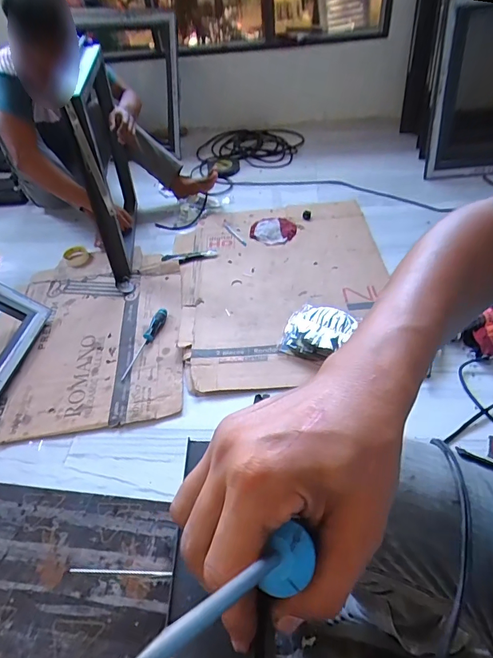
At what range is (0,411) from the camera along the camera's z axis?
100.6cm

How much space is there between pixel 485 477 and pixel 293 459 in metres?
0.35

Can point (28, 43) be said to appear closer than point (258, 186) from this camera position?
Yes

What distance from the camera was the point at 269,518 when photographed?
0.16 meters

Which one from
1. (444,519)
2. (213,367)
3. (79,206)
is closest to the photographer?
(444,519)

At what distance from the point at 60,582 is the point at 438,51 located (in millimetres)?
1765

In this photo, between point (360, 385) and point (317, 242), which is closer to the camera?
point (360, 385)

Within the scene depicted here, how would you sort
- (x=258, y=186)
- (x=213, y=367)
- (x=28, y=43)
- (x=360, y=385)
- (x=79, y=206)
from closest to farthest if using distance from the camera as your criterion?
(x=360, y=385) → (x=213, y=367) → (x=28, y=43) → (x=79, y=206) → (x=258, y=186)

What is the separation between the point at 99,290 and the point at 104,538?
77.4 cm

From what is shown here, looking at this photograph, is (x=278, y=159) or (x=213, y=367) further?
(x=278, y=159)

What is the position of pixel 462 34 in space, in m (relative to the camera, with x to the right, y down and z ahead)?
(0.695, -0.949, 1.299)

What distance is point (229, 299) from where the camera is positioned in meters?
1.22

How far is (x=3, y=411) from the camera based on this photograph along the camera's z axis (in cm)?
100.7

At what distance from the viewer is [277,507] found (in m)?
0.16

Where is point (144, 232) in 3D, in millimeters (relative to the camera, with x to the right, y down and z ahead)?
(-387, -370, 1540)

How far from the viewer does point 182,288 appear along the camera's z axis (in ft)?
4.16

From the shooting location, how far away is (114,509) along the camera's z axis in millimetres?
813

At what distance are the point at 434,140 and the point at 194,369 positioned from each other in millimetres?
1290

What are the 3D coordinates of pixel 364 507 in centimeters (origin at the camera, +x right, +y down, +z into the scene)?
(5.0, 7.5, 17.0)

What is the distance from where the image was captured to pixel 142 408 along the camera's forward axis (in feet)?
3.21

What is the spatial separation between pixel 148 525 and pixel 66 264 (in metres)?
0.97

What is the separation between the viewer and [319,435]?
0.568ft

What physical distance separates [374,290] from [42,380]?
951 millimetres
